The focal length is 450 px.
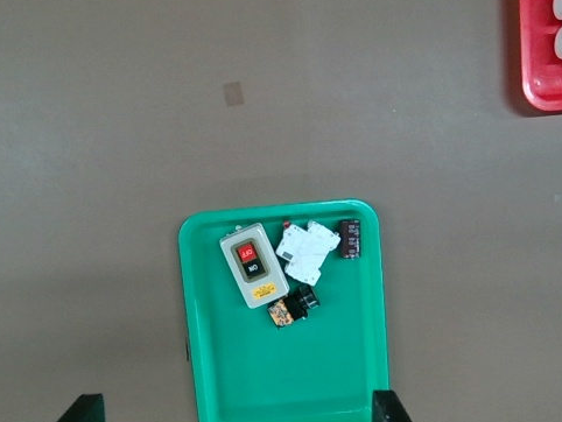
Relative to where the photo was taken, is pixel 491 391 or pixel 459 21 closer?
pixel 459 21

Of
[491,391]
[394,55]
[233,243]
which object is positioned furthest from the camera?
[491,391]

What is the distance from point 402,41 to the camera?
60.9 cm

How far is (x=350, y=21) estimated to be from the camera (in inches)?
23.78

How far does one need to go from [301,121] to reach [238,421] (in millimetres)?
430

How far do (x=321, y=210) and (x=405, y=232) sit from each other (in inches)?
4.90

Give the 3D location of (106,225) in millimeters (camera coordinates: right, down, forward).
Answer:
(-238, 20, 609)

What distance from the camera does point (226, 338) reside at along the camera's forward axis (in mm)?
625

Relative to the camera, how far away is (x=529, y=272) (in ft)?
2.10

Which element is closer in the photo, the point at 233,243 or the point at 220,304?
the point at 233,243

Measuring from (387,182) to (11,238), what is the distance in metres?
0.52

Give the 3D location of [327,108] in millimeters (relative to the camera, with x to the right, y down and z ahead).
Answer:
(61, -136, 611)

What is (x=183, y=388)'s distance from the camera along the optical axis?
0.63m

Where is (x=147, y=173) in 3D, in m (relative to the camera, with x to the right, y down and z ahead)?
(-0.180, -0.051, 0.606)

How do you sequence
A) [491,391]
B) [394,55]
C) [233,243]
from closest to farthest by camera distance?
[233,243], [394,55], [491,391]

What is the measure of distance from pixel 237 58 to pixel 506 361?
0.57 meters

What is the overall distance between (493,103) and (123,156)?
1.654 feet

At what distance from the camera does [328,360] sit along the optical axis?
63.4 centimetres

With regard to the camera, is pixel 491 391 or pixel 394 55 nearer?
pixel 394 55

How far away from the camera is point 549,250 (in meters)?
0.64

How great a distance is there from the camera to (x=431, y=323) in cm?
63.9

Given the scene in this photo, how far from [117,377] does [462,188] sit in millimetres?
551

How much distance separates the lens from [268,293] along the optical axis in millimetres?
574
